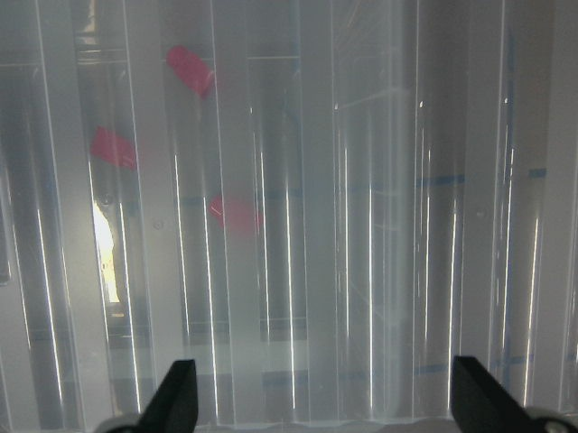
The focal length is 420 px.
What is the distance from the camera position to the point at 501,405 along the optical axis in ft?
0.371

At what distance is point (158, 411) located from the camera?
11.1 centimetres

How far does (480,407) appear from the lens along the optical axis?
123 millimetres

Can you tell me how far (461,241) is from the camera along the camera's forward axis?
32.8 centimetres

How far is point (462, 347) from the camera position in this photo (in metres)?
0.340

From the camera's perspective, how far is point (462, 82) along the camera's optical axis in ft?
1.017

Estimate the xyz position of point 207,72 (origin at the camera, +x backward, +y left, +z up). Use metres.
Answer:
(-0.312, 0.065, 0.106)

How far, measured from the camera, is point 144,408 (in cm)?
33.6

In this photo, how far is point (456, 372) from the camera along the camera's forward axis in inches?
5.57

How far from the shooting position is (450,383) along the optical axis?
33.7 centimetres
